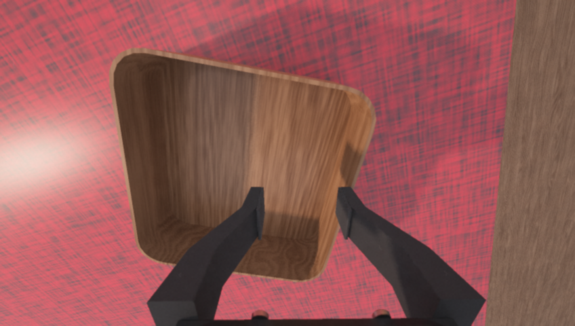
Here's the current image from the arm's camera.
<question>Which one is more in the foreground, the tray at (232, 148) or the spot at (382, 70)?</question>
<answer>Looks like the spot at (382, 70).</answer>
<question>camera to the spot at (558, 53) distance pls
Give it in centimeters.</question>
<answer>Its depth is about 72.1 centimeters.</answer>
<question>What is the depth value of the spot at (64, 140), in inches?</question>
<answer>It's roughly 7.0 inches from the lens.</answer>
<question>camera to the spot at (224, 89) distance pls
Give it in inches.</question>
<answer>Looks like 6.1 inches.</answer>
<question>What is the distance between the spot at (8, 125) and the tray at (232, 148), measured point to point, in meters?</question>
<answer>~0.185 meters</answer>
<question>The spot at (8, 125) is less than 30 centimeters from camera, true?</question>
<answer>Yes.</answer>
